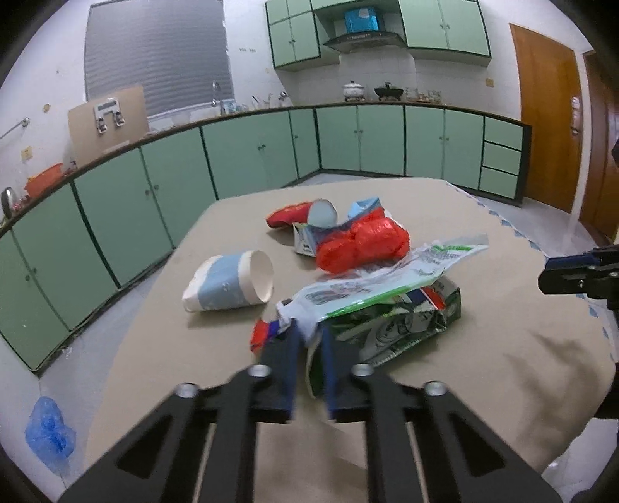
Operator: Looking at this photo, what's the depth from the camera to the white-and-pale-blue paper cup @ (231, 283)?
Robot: 198 millimeters
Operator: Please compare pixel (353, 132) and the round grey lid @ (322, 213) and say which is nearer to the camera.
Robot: the round grey lid @ (322, 213)
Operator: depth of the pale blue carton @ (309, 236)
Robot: 252 millimeters
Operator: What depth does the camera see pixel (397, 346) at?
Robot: 148 millimeters
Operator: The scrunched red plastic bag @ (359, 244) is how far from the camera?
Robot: 216 millimeters
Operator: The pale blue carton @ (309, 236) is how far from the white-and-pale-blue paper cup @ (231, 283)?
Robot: 98 millimeters
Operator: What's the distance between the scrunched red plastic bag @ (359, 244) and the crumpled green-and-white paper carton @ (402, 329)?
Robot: 94 millimeters
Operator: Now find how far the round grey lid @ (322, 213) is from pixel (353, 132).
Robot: 2156 millimeters
